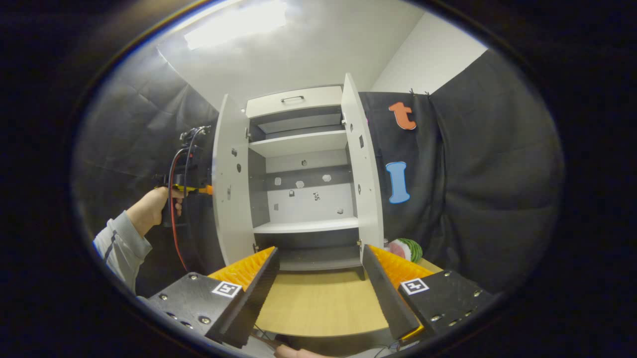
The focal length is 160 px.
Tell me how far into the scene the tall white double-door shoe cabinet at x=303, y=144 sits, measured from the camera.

Roughly 333 mm from the viewpoint.

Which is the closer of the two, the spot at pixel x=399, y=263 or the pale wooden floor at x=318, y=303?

The spot at pixel x=399, y=263, it seems.

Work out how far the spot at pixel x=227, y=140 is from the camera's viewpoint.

The spot at pixel x=227, y=140 sits about 205 mm away.

